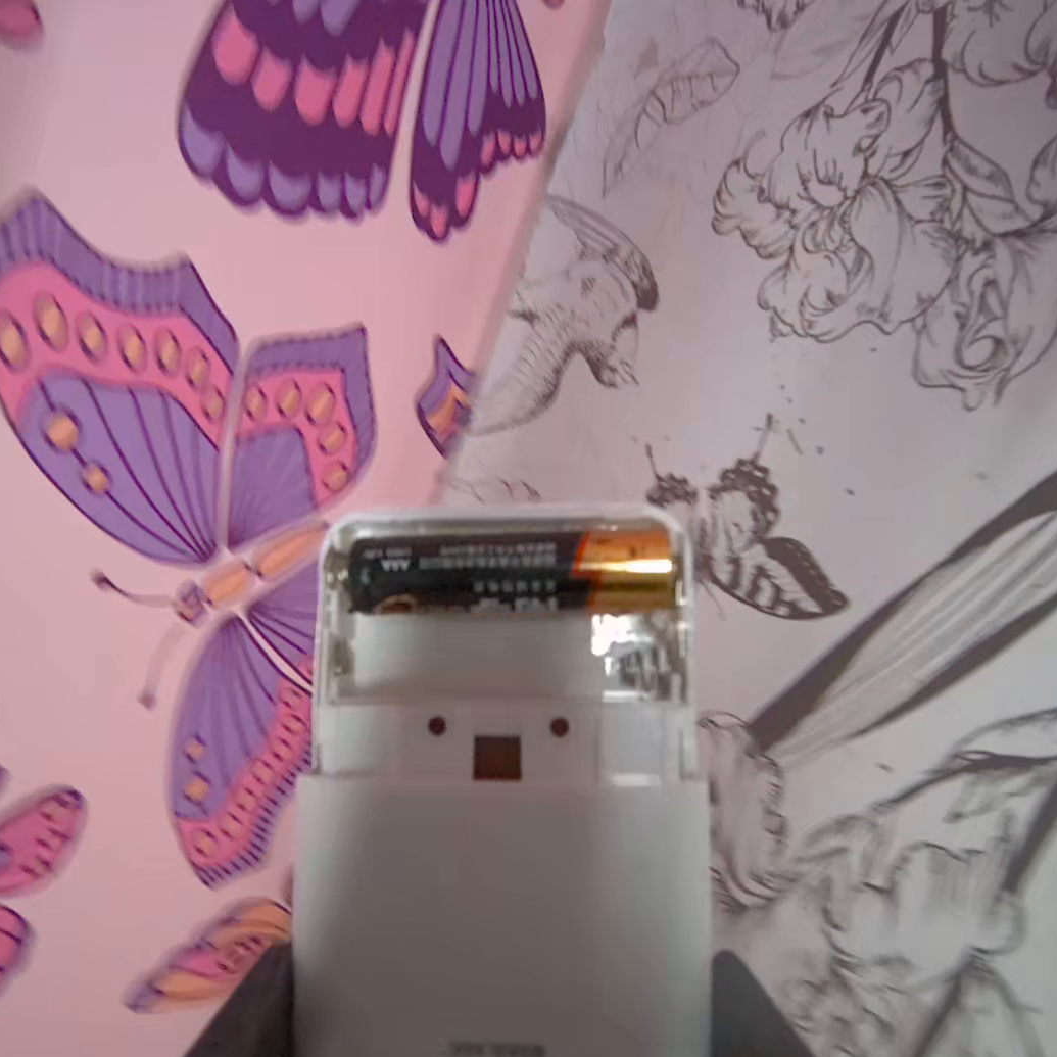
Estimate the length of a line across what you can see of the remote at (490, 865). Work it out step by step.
Actual size ≈ 5.2 cm
Opposite edges: (294, 865), (707, 865)
Size in the image = 707 − 294 = 413 px
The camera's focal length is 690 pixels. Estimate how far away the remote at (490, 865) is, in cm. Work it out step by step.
Distance from the camera = focal length × actual size ÷ size in the image = 690 × 5.2 ÷ 413 = 8.7 cm
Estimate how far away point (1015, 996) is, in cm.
16.7
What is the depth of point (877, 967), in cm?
18.9
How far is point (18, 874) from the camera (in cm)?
34.2
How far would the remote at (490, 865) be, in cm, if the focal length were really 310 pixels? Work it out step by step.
Distance from the camera = focal length × actual size ÷ size in the image = 310 × 5.2 ÷ 413 = 3.9 cm
